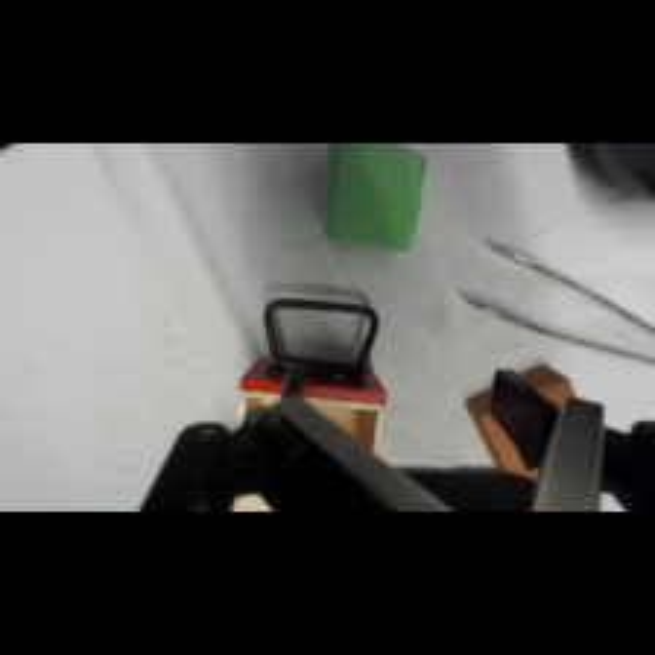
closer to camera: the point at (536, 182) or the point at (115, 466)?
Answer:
The point at (536, 182).
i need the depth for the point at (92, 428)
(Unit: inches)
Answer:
15.1 in.
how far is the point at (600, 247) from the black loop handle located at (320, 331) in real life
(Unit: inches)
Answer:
11.1 in.
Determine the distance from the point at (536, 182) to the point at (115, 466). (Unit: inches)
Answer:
20.5 in.
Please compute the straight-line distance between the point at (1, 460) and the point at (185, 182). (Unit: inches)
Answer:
14.5 in.
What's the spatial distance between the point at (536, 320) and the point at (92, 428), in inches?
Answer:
18.9 in.
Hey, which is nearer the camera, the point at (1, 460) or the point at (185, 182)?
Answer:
The point at (185, 182).
